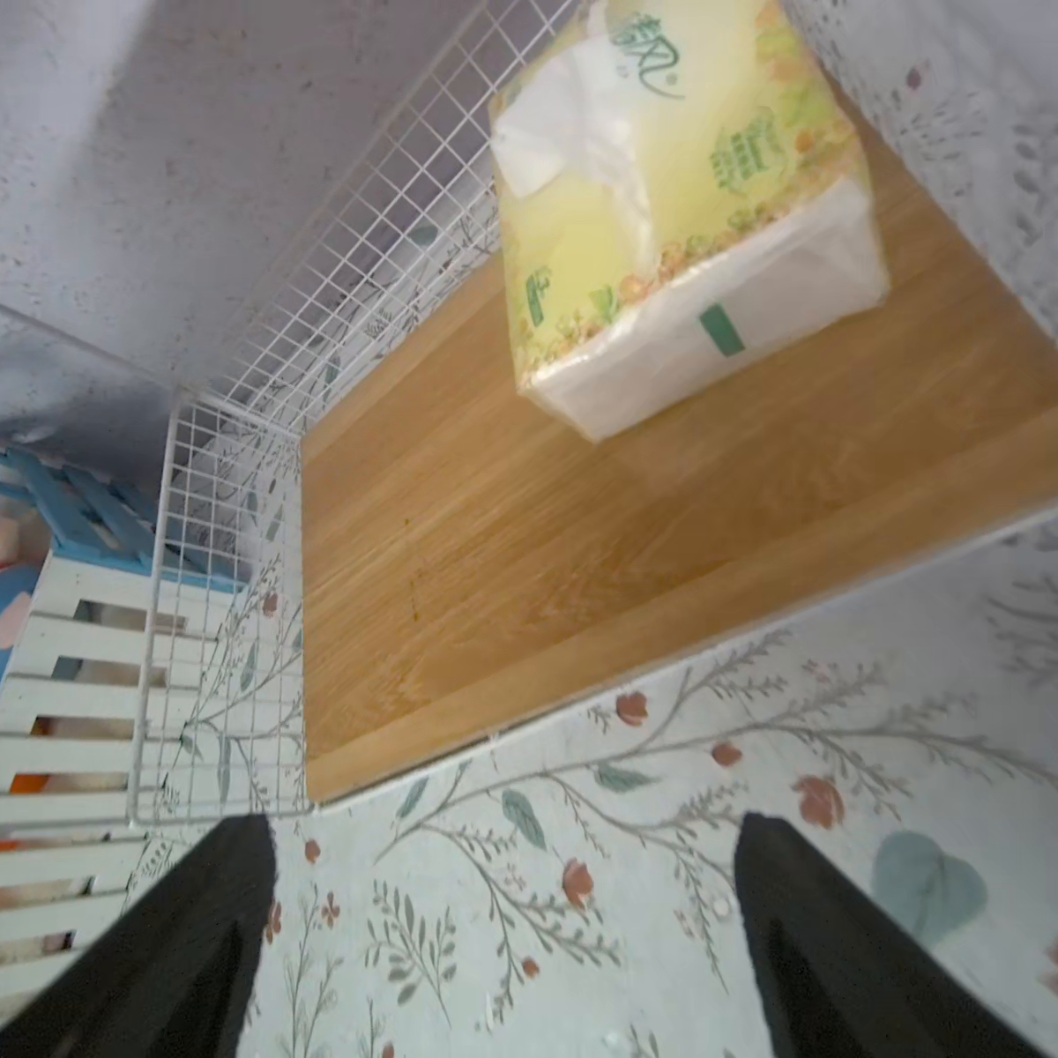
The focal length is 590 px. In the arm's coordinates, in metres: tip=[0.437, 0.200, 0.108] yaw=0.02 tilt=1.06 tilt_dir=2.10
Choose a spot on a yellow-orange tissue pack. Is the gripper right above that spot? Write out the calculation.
Yellow-orange tissue pack: at (676, 148)
Going straight down, the gripper lands at: (737, 830)
Error right in the picture ≈ 0.035 m, after correcting for the viewing angle (in raw pixels, the point is left of the landing spot)
Error up in the picture ≈ 0.149 m
Picture right, in the arm's axes = (cos(yaw), sin(yaw)) = (cos(0.02), sin(0.02)) = (1.000, 0.020)
Picture up, in the arm's axes = (-sin(yaw), cos(yaw)) = (-0.020, 1.000)
Move = error right · picture right + error up · picture up = 0.035 · (1.000, 0.020) + 0.149 · (-0.020, 1.000) = (0.032, 0.150) m
Goal = tip + move = (0.437, 0.200) + (0.032, 0.150) = (0.469, 0.350) m
Distance to move = √(0.032² + 0.150²) = 0.153 m
Lined up (within 0.02 m)? 0.153 ≥ 0.02, so no
